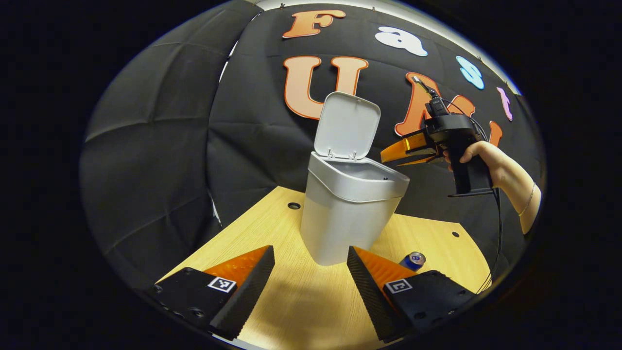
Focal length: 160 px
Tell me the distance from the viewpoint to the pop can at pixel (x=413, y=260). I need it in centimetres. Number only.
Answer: 26.7
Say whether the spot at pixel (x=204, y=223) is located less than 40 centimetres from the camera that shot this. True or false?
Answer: False
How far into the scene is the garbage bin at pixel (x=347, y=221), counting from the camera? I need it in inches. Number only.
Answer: 11.9
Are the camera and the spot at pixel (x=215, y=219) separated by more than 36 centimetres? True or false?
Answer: True
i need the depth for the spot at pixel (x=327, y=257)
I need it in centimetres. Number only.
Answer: 35.0
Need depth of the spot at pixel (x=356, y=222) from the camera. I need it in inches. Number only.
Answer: 12.3
